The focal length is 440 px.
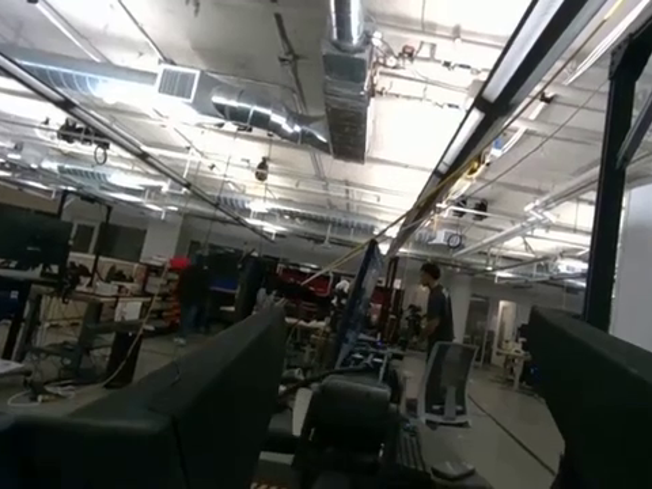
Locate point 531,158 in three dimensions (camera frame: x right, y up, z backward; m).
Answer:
(1.265, 0.530, -2.589)

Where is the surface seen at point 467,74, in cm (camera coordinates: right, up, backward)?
(64.1, 76.8, -192.9)

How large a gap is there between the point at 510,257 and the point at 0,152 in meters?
4.805

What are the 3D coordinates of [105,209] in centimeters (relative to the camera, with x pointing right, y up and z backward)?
(-208.4, 32.8, -439.6)

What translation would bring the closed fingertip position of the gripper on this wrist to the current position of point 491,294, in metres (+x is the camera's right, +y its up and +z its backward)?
(1.631, -0.476, -4.143)

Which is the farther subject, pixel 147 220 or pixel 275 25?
pixel 147 220

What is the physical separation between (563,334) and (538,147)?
265.3cm

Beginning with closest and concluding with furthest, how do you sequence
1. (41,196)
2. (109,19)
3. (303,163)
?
(109,19) → (303,163) → (41,196)

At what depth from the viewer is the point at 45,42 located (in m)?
2.505

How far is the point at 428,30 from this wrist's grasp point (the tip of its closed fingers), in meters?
1.837

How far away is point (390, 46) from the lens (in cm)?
182.2

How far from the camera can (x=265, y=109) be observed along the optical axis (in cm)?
234.1

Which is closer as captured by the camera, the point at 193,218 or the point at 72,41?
the point at 72,41

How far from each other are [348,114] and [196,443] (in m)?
2.289

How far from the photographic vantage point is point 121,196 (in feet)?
14.442

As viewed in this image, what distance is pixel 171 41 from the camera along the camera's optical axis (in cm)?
228.3

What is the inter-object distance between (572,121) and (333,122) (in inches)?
48.40

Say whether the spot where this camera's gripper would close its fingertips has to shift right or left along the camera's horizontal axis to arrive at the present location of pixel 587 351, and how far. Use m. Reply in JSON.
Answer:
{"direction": "right", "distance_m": 0.028}

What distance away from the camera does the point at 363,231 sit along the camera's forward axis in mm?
4319

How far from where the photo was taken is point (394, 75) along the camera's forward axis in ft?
6.837

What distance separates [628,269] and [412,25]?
1.946 m

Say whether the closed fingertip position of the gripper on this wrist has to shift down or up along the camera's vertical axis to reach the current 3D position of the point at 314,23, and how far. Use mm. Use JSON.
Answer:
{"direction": "up", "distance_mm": 992}

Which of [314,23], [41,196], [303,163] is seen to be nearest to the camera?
[314,23]

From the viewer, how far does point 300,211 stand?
168.16 inches

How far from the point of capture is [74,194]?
4.378 metres

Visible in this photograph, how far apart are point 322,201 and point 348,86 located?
2207 millimetres

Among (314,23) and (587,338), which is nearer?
(587,338)
